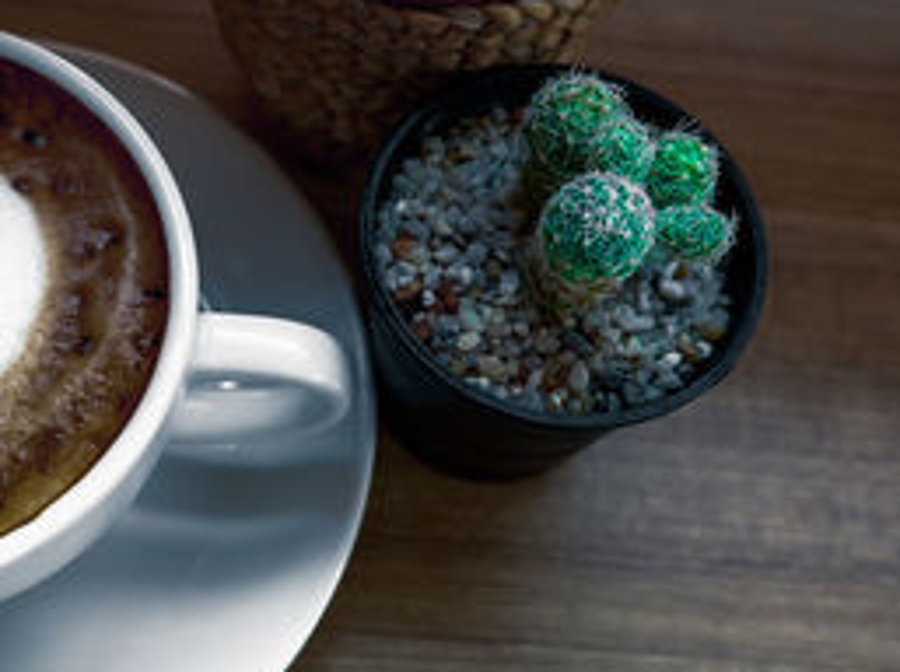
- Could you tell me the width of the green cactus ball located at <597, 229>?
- 0.7 inches
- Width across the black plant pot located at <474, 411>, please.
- 2.5 inches
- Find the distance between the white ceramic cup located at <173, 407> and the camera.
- 9.7 inches
